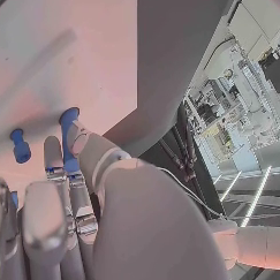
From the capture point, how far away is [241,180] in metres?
4.001

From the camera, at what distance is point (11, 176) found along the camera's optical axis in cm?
13.0

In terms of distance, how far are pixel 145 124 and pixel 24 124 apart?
0.279m

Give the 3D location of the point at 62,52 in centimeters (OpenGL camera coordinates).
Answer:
(-4.8, 4.9, -9.1)

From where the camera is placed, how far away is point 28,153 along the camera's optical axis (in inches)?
3.74

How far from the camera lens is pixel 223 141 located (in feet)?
11.026

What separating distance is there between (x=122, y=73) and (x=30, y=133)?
3.97 inches

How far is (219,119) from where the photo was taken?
10.157 ft

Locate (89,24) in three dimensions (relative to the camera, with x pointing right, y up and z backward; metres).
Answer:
(-0.030, 0.062, -0.092)

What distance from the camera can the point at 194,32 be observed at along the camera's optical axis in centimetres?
19.0

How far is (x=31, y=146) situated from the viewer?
5.00 inches

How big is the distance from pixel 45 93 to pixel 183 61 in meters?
0.205

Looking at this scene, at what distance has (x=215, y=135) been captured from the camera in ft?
11.264

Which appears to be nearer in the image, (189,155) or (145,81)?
(145,81)

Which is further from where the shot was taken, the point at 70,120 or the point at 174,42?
the point at 174,42

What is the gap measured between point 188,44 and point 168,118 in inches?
11.30

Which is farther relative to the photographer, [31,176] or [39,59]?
[31,176]
